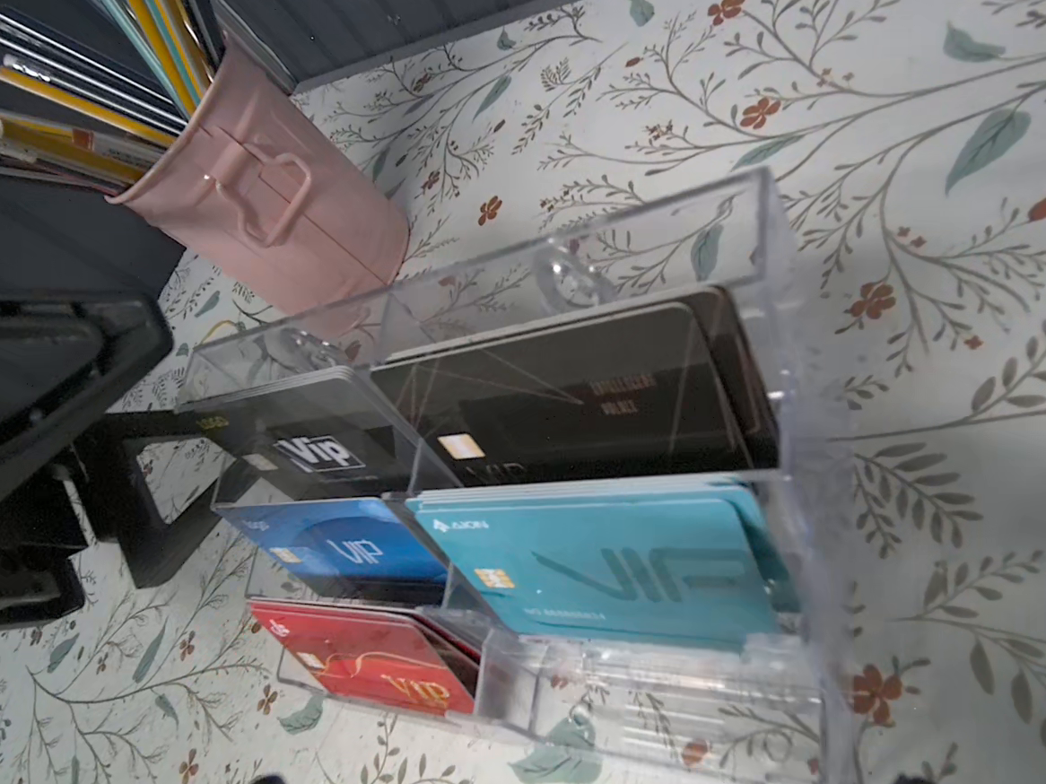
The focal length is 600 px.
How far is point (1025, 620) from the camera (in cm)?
14.6
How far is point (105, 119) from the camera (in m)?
0.303
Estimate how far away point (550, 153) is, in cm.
31.9
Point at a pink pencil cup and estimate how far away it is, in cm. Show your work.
Location: (250, 191)
Opposite edges: (225, 271), (330, 140)
Size in the image = √((330 - 225)² + (271 - 140)²) = 168 px
True size ≈ 8.4 cm
Depth = focal length × true size / size in the image = 600 × 8.4 / 168 = 30.0 cm
